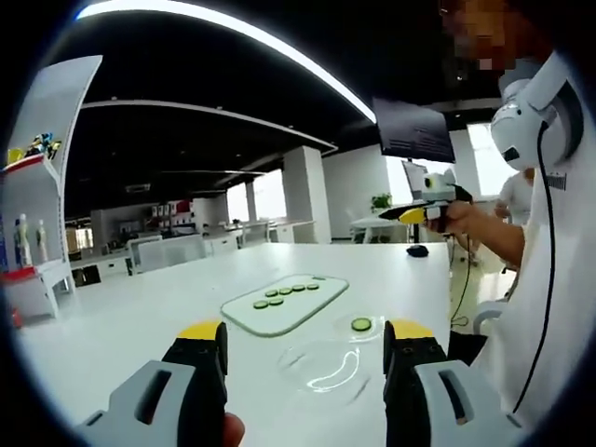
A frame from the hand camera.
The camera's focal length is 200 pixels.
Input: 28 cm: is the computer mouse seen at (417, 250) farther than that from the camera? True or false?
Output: true
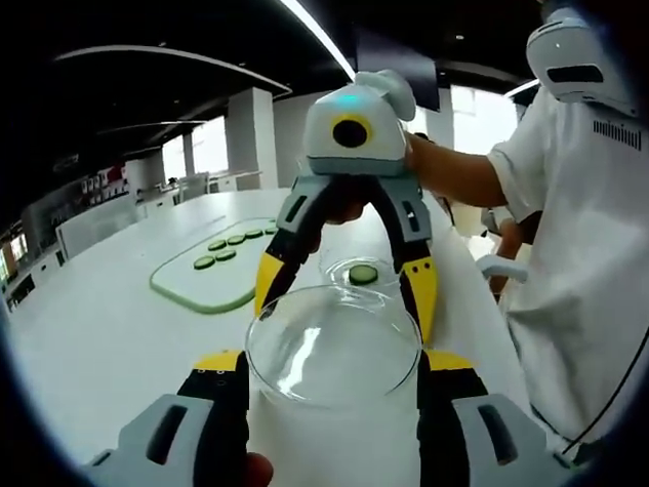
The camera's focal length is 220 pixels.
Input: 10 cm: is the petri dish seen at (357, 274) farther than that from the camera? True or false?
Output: true
